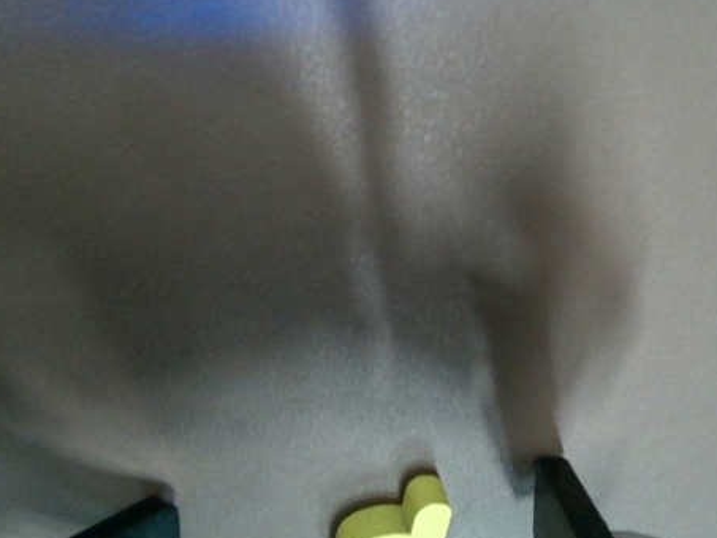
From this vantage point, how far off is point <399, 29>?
Roughly 8.2 cm from the viewpoint.
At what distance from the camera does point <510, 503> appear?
14.8 cm from the camera.
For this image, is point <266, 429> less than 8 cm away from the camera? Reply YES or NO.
NO.
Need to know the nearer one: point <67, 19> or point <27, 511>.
Point <67, 19>, by the look of it.
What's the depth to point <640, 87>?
Approximately 9.3 cm.
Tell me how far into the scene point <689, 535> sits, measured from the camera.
About 17.3 cm.
